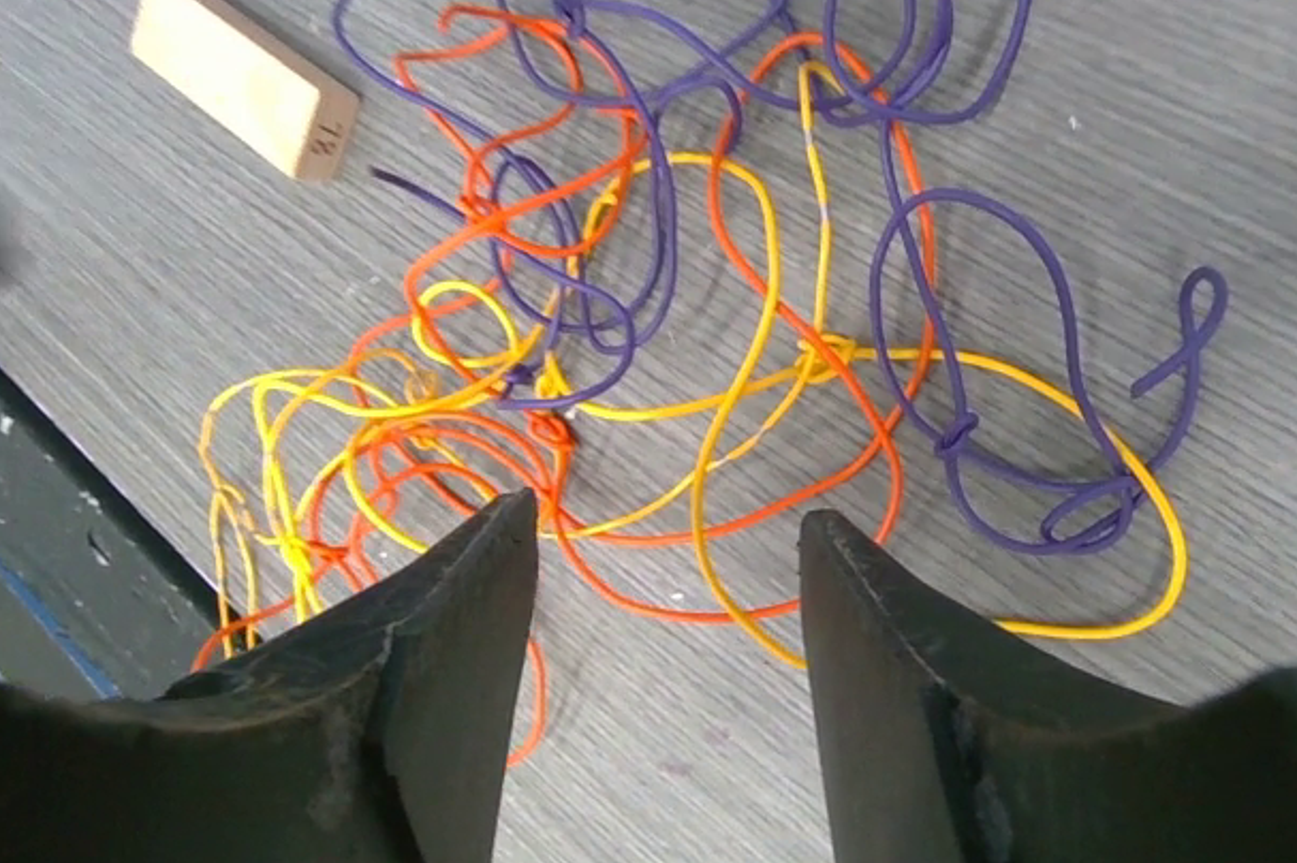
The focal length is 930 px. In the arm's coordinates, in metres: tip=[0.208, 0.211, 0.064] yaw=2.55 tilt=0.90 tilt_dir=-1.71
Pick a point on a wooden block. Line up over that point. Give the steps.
Wooden block: pixel (253, 82)
Where the gripper would land: (789, 472)
Offset right in the picture ~ -0.142 m
Offset up in the picture ~ 0.093 m
Picture right, in the arm's axes = (cos(yaw), sin(yaw)) = (cos(2.55), sin(2.55)) = (-0.830, 0.558)
Picture up, in the arm's axes = (-sin(yaw), cos(yaw)) = (-0.558, -0.830)
Move = offset right * picture right + offset up * picture up = -0.142 * (-0.830, 0.558) + 0.093 * (-0.558, -0.830) = (0.066, -0.156) m
Goal = tip + move = (0.208, 0.211) + (0.066, -0.156) = (0.274, 0.055) m
Length of the move = sqrt(0.066**2 + (-0.156)**2) = 0.169 m
Lined up already (within 0.02 m)? 0.169 >= 0.02, so no
